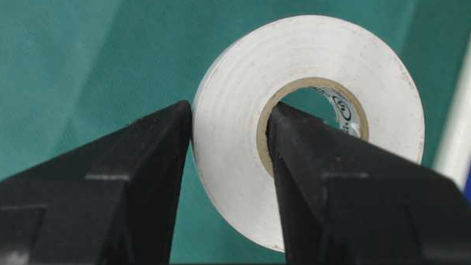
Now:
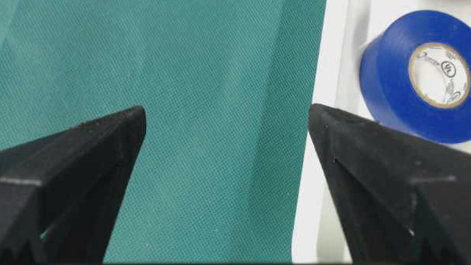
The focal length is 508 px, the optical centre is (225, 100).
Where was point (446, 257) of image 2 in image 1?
on the gripper
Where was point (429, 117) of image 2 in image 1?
out of view
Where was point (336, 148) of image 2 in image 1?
on the gripper
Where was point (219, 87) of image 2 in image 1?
hidden
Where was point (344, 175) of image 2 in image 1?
on the gripper
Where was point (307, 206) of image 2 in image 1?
out of view
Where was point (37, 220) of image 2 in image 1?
on the gripper
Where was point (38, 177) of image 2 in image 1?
on the gripper
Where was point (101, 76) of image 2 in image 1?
hidden
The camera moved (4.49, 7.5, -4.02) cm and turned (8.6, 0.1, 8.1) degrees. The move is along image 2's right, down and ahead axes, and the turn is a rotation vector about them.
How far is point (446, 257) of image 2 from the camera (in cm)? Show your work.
In image 1: it moves with the camera, so can't triangulate
Estimated depth ≈ 7.9 cm
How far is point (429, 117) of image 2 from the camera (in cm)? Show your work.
In image 1: out of view, so can't triangulate
Estimated depth ≈ 25.8 cm
